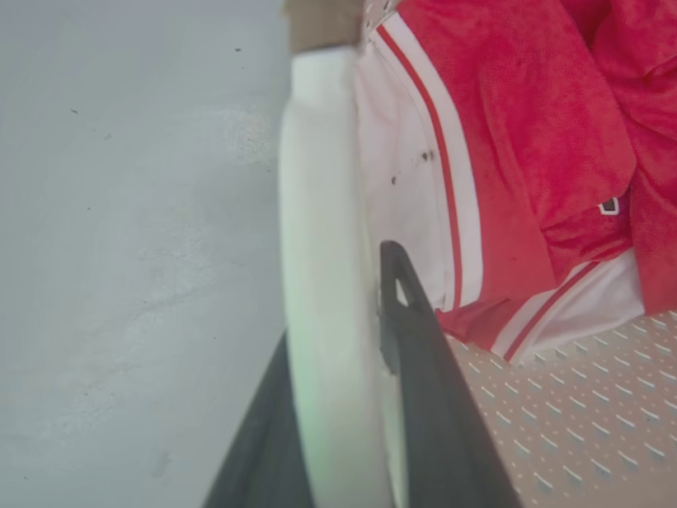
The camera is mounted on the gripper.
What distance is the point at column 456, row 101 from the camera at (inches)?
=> The camera is 7.5 inches from the point at column 456, row 101.
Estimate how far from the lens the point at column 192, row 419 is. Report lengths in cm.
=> Roughly 25.8 centimeters from the viewpoint.
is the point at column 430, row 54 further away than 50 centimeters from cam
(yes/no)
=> No.
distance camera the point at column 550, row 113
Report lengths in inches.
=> I'd estimate 6.6 inches.
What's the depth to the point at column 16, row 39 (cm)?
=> Approximately 20.3 centimeters.
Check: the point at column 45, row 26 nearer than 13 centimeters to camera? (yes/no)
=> No.
